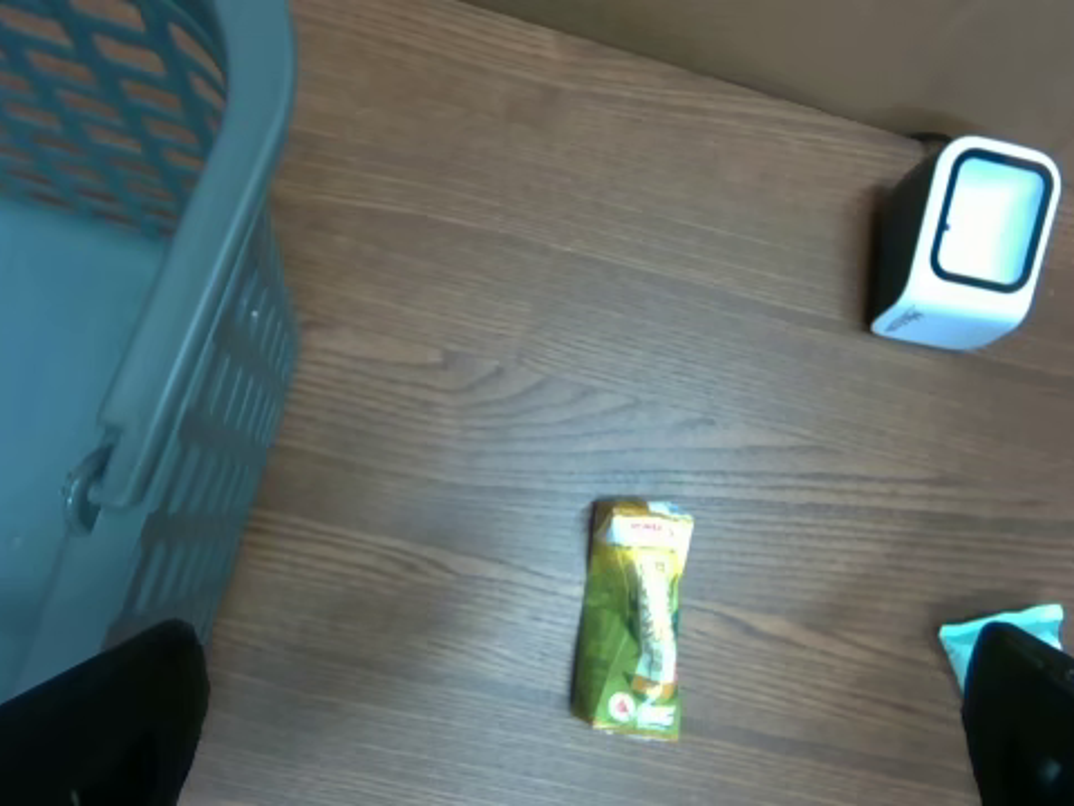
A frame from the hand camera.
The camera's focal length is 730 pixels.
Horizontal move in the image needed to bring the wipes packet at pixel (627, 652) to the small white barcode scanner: right.
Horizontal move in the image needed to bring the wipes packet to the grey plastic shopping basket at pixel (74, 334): left.
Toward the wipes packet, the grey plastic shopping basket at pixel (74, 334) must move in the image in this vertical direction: down.
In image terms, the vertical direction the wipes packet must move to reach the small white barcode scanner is up.
